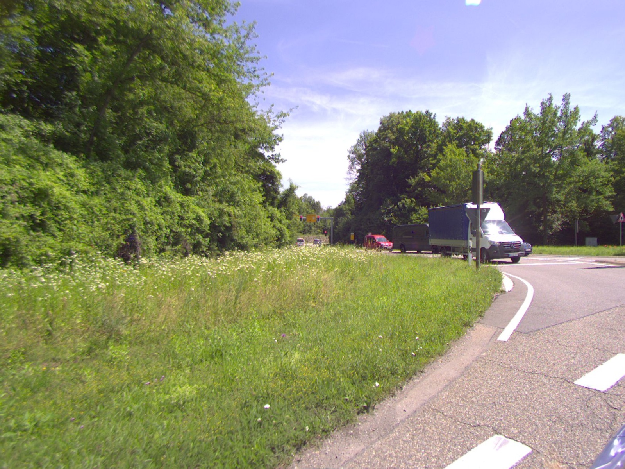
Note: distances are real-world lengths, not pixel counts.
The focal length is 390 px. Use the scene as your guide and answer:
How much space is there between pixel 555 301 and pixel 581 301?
632mm

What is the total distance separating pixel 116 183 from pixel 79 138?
4.06 m

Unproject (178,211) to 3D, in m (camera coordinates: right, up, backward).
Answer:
(-4.56, 0.75, -13.41)

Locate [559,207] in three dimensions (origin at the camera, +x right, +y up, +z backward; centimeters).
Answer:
(2918, 308, -4478)

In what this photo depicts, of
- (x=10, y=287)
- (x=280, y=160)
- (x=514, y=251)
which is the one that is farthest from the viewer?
(x=280, y=160)

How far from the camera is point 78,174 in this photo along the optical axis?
34.3 feet

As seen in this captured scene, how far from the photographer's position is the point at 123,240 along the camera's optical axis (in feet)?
34.9

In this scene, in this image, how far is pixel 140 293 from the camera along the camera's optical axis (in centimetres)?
685

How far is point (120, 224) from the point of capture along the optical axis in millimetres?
10694

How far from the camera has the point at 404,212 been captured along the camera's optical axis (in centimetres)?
6238

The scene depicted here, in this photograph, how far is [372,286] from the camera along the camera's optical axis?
1025 cm

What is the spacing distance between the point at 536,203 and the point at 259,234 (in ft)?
132

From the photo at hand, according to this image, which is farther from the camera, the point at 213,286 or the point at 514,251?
the point at 514,251

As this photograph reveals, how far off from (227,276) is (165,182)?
6.30 m

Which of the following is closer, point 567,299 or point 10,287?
point 10,287

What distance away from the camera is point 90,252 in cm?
846

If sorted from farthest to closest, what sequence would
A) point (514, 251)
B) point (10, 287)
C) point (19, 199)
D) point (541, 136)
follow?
point (541, 136) → point (514, 251) → point (19, 199) → point (10, 287)

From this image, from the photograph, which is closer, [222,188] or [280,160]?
[222,188]

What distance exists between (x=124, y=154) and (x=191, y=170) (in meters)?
2.72

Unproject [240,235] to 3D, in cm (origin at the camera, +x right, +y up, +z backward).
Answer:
(-358, -5, -1963)

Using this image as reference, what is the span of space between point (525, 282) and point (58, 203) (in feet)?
40.8

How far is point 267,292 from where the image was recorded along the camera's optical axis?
847cm

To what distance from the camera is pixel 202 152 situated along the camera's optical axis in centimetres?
1671
